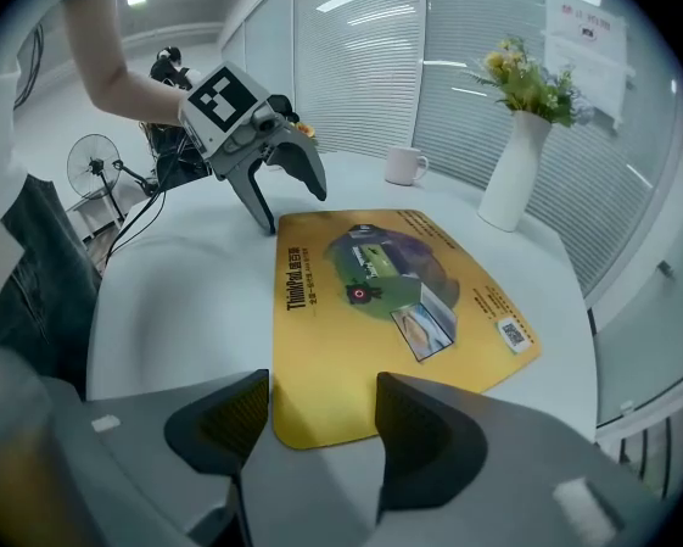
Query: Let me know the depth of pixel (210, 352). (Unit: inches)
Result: Roughly 4.4 in.
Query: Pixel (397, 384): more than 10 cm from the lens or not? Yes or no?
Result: No.
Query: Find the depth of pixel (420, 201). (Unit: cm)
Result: Roughly 36.8 cm.
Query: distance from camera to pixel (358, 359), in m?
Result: Roughly 0.119 m.
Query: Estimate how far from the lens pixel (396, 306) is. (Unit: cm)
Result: Roughly 15.6 cm.
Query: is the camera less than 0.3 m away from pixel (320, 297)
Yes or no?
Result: Yes.
